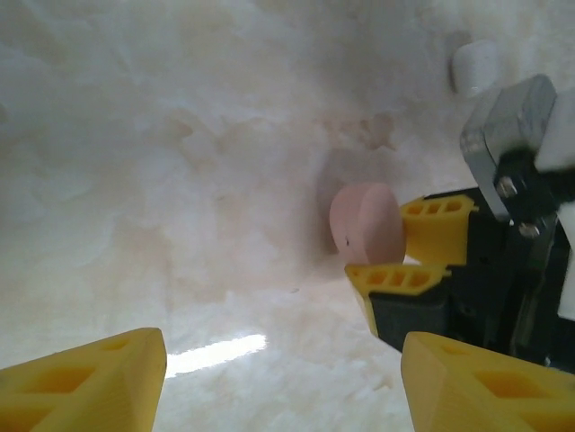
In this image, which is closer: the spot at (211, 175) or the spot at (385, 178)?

spot at (211, 175)

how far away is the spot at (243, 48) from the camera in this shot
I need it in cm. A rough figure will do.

18

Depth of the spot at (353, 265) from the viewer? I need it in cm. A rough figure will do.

20

